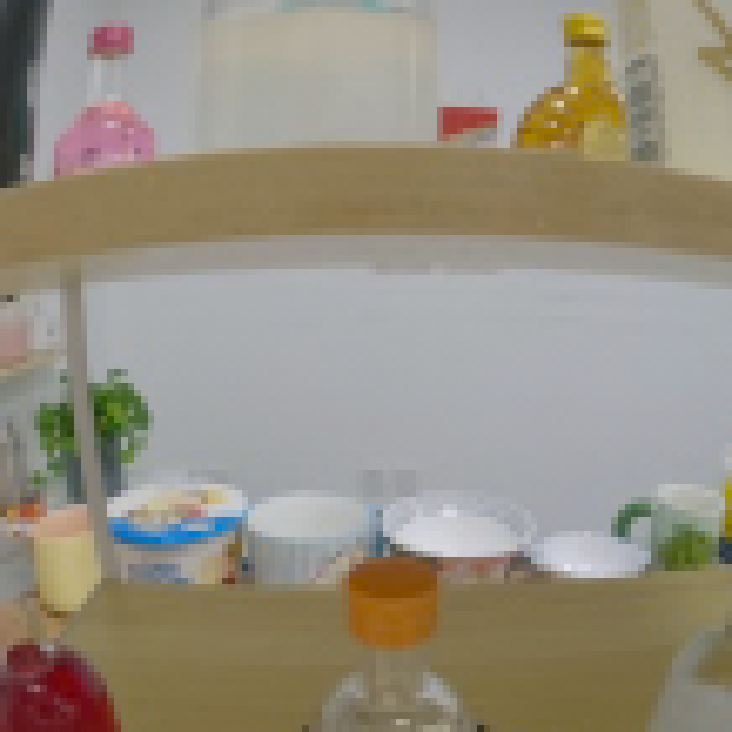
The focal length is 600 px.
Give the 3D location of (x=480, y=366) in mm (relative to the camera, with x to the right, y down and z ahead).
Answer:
(379, -6, 1933)

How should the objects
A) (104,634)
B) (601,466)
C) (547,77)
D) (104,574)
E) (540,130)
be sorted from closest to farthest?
(540,130) < (104,634) < (104,574) < (547,77) < (601,466)

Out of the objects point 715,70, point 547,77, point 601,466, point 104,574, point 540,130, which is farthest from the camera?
point 601,466

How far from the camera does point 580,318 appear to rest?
1905 millimetres

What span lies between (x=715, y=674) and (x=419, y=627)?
0.086m

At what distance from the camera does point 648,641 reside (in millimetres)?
221

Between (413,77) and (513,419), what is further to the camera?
(513,419)

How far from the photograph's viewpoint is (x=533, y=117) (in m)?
0.194

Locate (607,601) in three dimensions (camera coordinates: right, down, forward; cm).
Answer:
(12.2, 11.5, 26.0)

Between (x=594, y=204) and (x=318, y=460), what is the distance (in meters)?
1.956

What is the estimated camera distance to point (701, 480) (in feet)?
6.483

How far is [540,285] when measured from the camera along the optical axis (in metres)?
1.893

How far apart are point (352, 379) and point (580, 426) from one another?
81.1 centimetres

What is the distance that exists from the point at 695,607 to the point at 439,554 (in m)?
0.261

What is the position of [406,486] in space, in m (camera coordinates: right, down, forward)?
(0.139, 0.414, 1.987)

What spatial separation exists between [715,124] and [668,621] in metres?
0.238

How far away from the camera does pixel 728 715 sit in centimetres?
10.2

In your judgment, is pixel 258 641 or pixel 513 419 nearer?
pixel 258 641

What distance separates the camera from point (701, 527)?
1.719ft

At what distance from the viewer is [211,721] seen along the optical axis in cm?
18.2

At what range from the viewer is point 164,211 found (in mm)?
66

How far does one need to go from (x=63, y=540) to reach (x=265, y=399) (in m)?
1.470

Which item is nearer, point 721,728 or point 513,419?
point 721,728
